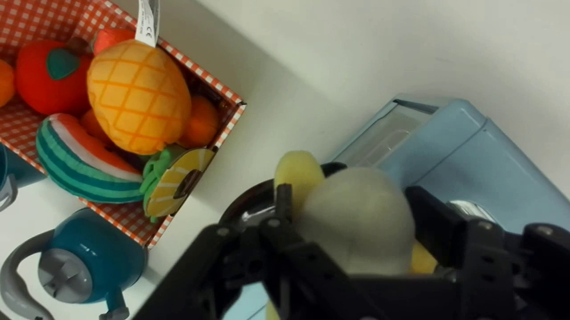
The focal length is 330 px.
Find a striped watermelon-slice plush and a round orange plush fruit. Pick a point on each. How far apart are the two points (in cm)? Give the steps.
Striped watermelon-slice plush: pixel (87, 170), depth ≈ 29.4 cm
Round orange plush fruit: pixel (139, 94), depth ≈ 25.9 cm
Difference in the image plane ≈ 8.7 cm
Depth difference = 29.4 − 25.9 = 3.5 cm
Distance = √(difference in the image plane² + depth difference²) = √(8.7² + 3.5²) = 9.4 cm
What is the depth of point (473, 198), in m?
0.164
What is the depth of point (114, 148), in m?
0.352
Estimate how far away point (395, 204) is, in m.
0.142
